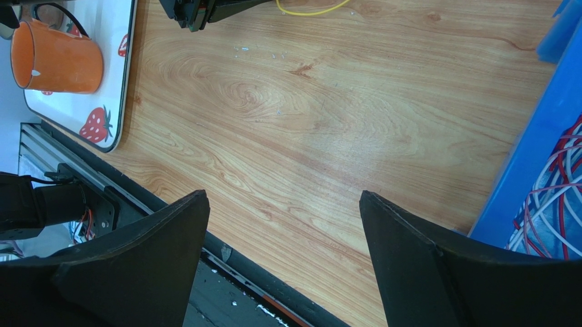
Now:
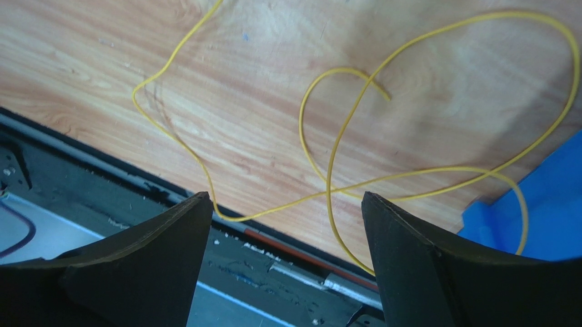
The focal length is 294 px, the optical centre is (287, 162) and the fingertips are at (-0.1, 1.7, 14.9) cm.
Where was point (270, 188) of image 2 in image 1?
[285, 234]
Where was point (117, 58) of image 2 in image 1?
[203, 134]
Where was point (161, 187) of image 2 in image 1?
[204, 249]
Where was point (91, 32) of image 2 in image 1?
[194, 119]
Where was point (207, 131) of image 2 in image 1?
[246, 183]
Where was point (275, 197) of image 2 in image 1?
[288, 244]
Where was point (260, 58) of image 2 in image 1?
[286, 125]
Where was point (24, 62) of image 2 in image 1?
[151, 142]
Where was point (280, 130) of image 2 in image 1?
[295, 177]
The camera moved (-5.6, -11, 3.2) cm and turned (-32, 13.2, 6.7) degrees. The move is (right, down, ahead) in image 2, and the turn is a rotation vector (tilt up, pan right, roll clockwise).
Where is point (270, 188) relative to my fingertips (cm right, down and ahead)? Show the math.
In image 1: (285, 234)
Lens distortion: small
Without the rotation = (285, 234) rotated by (32, -13.2, -6.7) degrees = (212, 68)
Shift in y = 68 − 188 = -120 px
Pixels from centre = 68 − 162 = -94 px
Depth = (focal length × move down − pixels from centre × move ahead) ÷ shift = (294 × (-11) − (-94) × 3.2) ÷ (-120) = (-3234 − (-300.8)) ÷ (-120) = -2933.2 ÷ (-120) = 24.4 cm
Right of the camera = (x − centre x) × depth ÷ focal length = (270 − 287) × 24.4 ÷ 294 = -1.4 cm
Down from the camera = (y − centre y) × depth ÷ focal length = (188 − 162) × 24.4 ÷ 294 = 2.2 cm
Offset = (right, down, depth) − fingertips = (-1.4, 2.2, 24.4) − (-0.1, 1.7, 14.9) = (-1.3, 0.5, 9.5) cm
Between the fingers? no
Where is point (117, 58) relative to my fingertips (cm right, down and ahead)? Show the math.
In image 1: (203, 134)
Lens distortion: small
Without the rotation = (203, 134) rotated by (32, -13.2, -6.7) degrees = (71, -59)
Shift in y = -59 − 58 = -117 px
Pixels from centre = -59 − 162 = -221 px
Depth = (focal length × move down − pixels from centre × move ahead) ÷ shift = (294 × (-11) − (-221) × 3.2) ÷ (-117) = (-3234 − (-707.2)) ÷ (-117) = -2526.8 ÷ (-117) = 21.6 cm
Right of the camera ≈ -12.7 cm
Down from the camera ≈ -7.7 cm
Offset = (right, down, depth) − fingertips = (-12.7, -7.7, 21.6) − (-0.1, 1.7, 14.9) = (-12.6, -9.4, 6.7) cm
Between the fingers? no
